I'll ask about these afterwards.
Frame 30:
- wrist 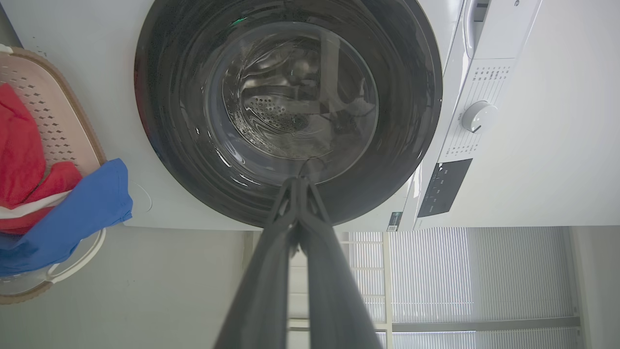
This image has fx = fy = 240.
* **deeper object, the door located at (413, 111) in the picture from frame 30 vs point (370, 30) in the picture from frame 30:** the door located at (413, 111) in the picture from frame 30
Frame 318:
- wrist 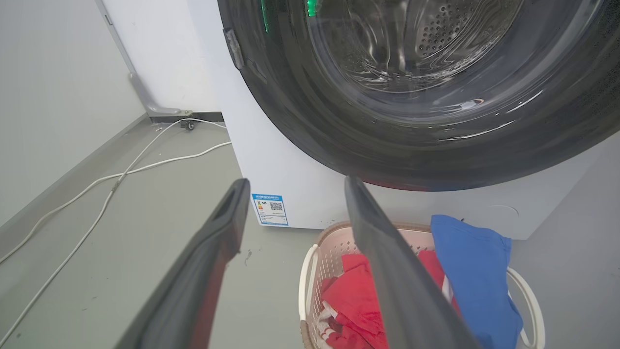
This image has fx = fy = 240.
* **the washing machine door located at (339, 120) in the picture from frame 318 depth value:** 0.344 meters
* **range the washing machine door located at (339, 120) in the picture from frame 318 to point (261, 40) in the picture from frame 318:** 0.147 meters
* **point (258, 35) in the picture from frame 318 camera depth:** 0.277 meters
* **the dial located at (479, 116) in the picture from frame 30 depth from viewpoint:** 0.414 meters
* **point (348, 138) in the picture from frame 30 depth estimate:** 0.461 meters
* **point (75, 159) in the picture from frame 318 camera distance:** 0.786 meters
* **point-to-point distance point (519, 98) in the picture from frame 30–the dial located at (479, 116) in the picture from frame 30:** 0.103 meters
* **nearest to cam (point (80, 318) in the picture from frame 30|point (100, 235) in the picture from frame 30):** point (100, 235) in the picture from frame 30
